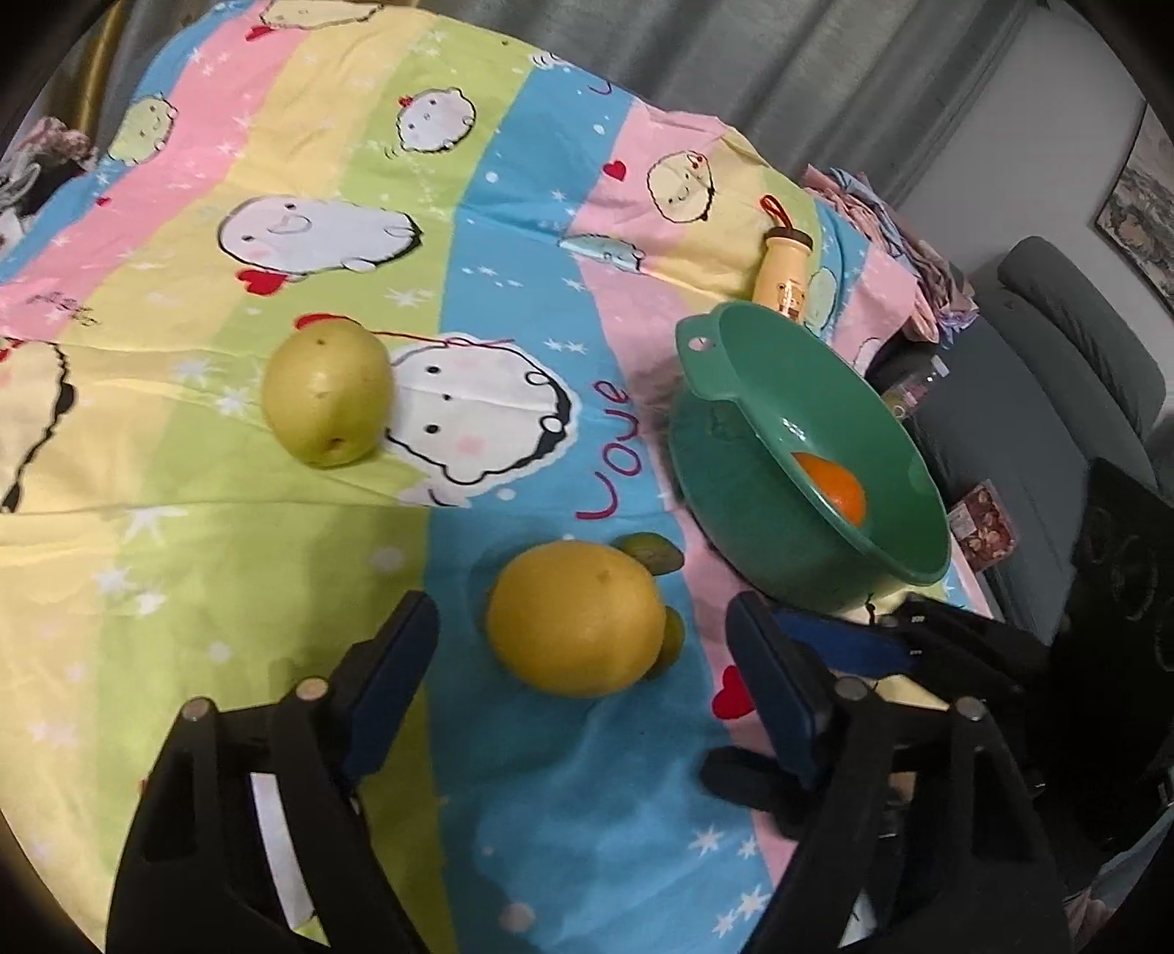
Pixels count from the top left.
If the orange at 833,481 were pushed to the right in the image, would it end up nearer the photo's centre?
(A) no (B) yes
(A)
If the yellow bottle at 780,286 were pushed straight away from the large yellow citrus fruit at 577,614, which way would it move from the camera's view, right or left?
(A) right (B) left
(A)
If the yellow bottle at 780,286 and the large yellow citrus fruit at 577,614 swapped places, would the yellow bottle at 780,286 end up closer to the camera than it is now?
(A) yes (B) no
(A)
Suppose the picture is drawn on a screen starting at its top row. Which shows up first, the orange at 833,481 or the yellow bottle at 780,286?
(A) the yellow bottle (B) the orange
(A)
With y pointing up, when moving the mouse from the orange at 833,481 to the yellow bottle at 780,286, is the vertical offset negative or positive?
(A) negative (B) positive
(B)
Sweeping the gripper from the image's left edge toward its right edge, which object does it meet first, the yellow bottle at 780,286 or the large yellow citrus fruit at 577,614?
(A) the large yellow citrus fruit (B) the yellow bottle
(A)
